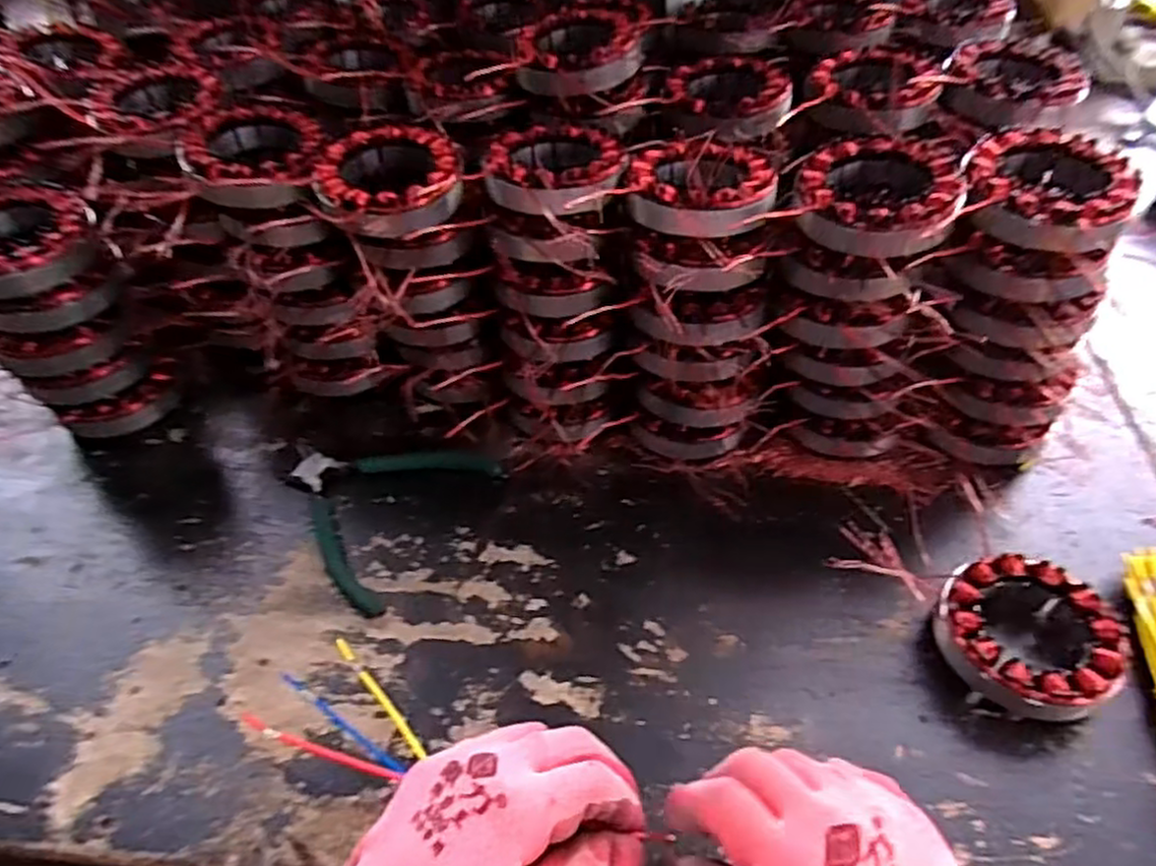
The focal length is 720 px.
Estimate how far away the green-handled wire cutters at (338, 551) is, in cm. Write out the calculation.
Edges: (290, 474), (501, 474)
Real span ≈ 14.3 cm
Apparent span = 501 − 290 = 211 px
Distance = focal length × real span / apparent span = 720 × 14.3 / 211 = 48.8 cm
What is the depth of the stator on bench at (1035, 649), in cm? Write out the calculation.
Edges: (934, 637), (1129, 637)
Real span ≈ 10.7 cm
Apparent span = 1129 − 934 = 195 px
Distance = focal length × real span / apparent span = 720 × 10.7 / 195 = 39.5 cm
